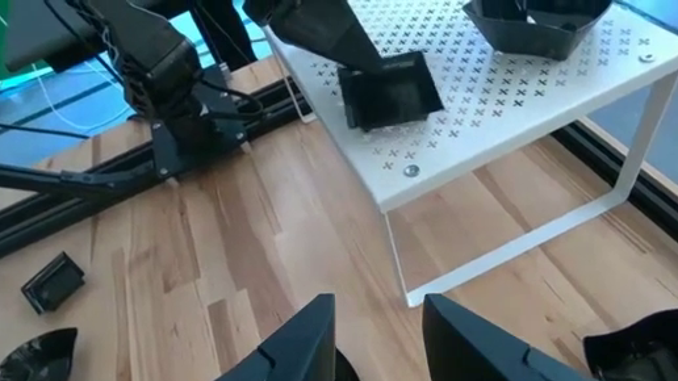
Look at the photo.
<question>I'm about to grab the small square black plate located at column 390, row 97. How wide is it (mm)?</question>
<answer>61</answer>
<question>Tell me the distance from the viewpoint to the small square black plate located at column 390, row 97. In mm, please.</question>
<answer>290</answer>
